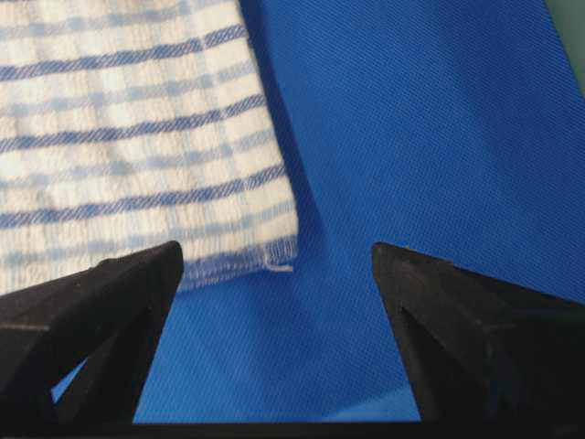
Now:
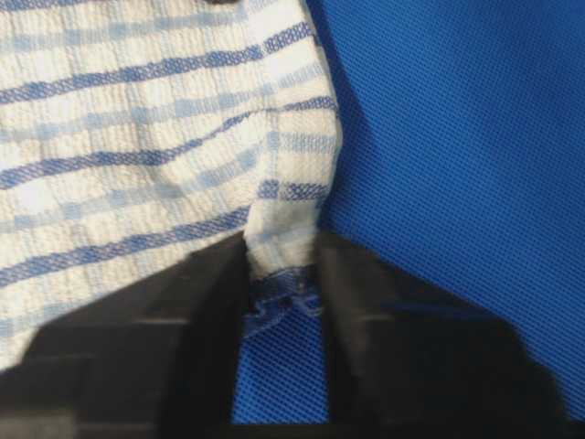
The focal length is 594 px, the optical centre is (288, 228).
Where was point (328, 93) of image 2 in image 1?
[259, 91]
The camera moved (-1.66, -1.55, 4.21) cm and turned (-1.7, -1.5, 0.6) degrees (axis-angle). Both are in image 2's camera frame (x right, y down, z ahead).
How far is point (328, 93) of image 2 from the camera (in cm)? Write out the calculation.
In image 1: (259, 91)
Lens distortion: small
Without the rotation = (259, 91) rotated by (1.7, 1.5, -0.6) degrees = (273, 73)
Shift in x = 273 − 328 = -55 px
Pixels from centre = 273 − 288 = -15 px
Depth = (focal length × move right − pixels from centre × move ahead) / shift = (594 × (-1.66) − (-15) × 4.21) / (-55) = (-986.04 − (-63.15)) / (-55) = -922.89 / (-55) = 16.8 cm
